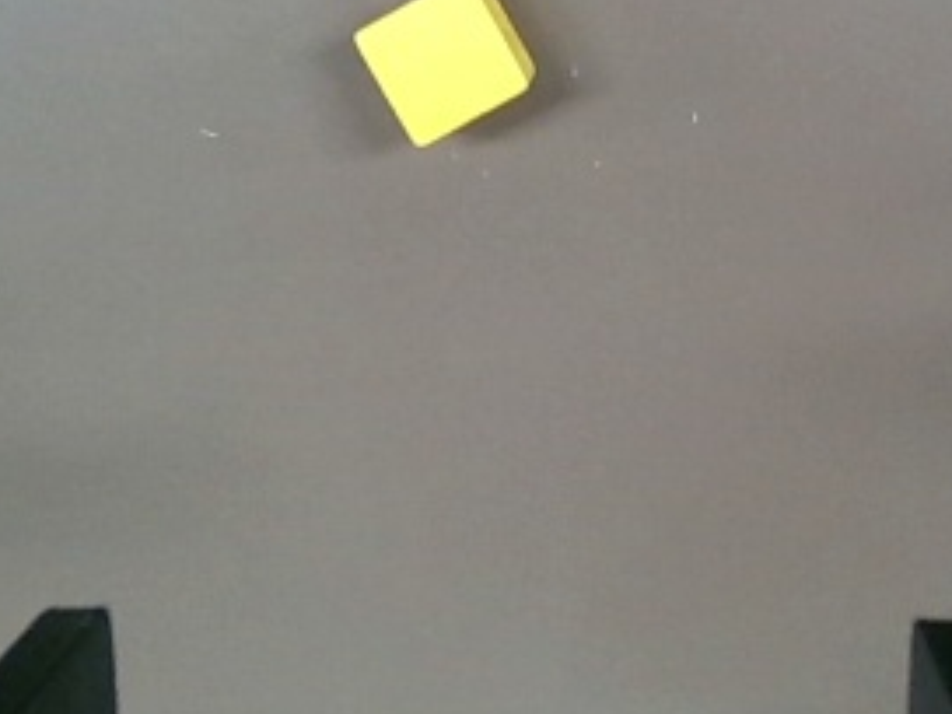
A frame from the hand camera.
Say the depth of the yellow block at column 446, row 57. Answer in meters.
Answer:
0.500 meters
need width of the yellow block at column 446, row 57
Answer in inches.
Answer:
2.1 inches
